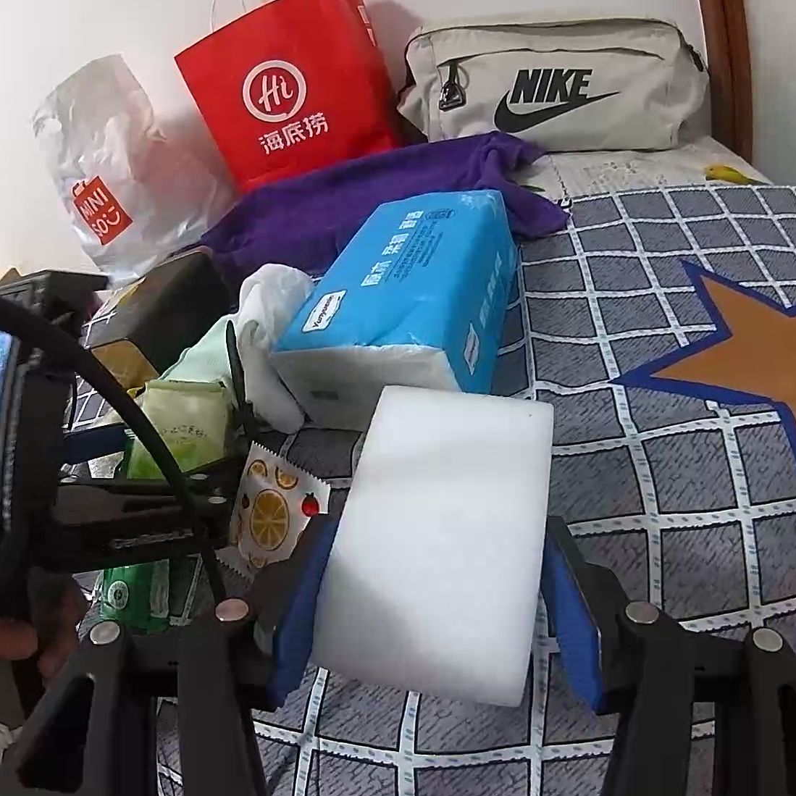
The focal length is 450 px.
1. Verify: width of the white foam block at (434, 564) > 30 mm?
yes
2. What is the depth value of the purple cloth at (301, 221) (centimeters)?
44.5
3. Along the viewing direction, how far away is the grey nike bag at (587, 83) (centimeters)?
35.9
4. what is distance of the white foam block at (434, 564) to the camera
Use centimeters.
9.9
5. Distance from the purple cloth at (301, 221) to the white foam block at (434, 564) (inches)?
17.7
